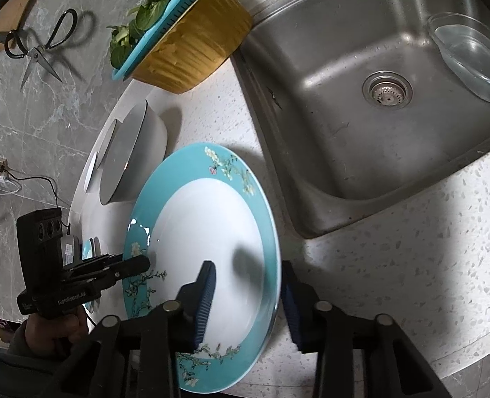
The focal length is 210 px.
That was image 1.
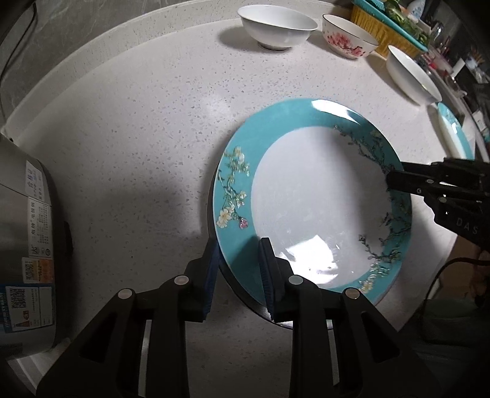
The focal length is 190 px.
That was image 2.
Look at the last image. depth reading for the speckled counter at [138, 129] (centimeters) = 16.4
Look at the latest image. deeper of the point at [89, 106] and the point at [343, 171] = point at [89, 106]
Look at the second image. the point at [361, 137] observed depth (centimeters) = 15.5
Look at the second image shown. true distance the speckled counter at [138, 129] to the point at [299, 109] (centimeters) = 15.9
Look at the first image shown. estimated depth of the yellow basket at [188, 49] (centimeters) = 22.2
